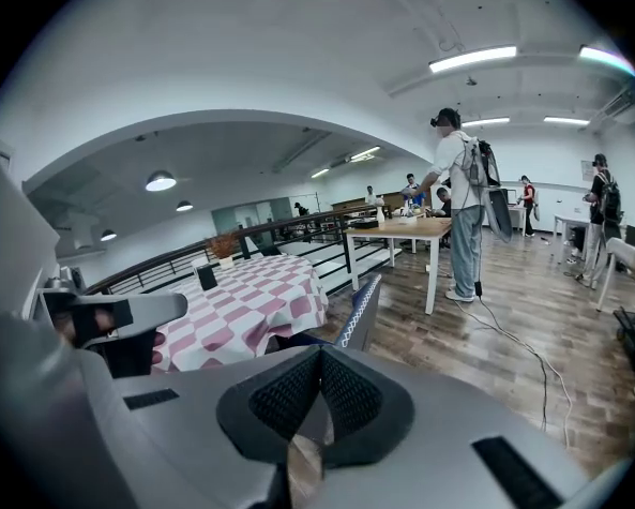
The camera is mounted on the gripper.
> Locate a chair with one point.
(360, 305)
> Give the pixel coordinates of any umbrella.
umbrella not found
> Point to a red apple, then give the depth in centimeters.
not in the image
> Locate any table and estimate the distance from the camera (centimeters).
(247, 297), 55.2 cm
